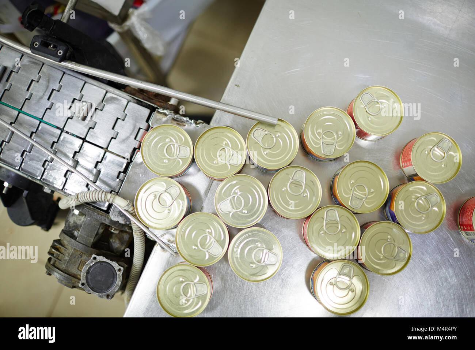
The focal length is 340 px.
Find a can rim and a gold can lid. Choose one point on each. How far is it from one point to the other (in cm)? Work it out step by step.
Can rim: pixel (201, 166), depth ~ 47.9 cm
Gold can lid: pixel (183, 291), depth ~ 47.8 cm
Gap across the image ~ 17.9 cm
Depth gap = 47.9 - 47.8 = 0.1 cm
Total distance = sqrt(gap across the image**2 + depth gap**2) = sqrt(17.9**2 + 0.1**2) = 17.9 cm
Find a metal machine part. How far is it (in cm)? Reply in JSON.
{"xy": [87, 246], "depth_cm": 51.0}
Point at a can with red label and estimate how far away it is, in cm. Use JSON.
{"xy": [431, 158], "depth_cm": 49.7}
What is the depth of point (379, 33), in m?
0.56
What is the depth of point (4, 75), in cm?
52.2
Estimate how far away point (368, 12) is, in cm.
56.6
